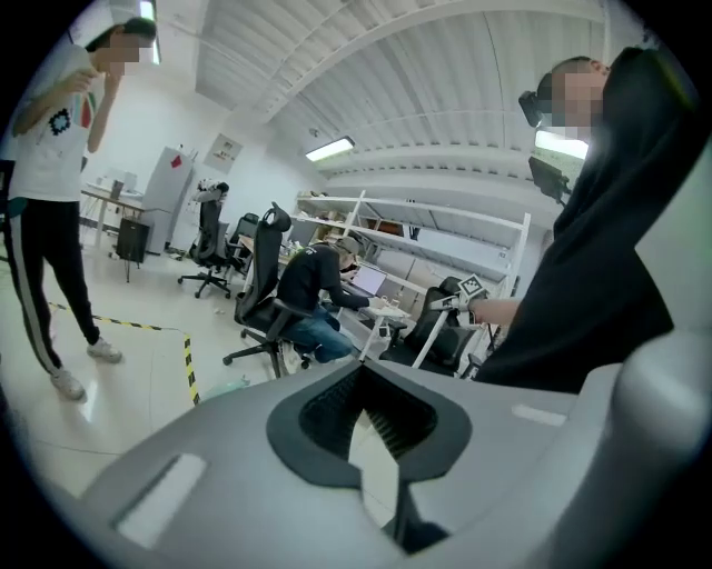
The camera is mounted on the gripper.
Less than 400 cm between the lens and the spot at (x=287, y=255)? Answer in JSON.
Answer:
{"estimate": true}
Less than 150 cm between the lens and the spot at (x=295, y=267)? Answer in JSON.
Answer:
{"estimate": true}
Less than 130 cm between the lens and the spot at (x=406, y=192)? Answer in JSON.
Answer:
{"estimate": false}
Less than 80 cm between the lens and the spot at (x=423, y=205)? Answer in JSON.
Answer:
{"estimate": false}
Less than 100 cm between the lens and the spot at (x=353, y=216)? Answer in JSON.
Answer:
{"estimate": false}
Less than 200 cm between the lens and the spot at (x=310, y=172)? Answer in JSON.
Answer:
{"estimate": false}
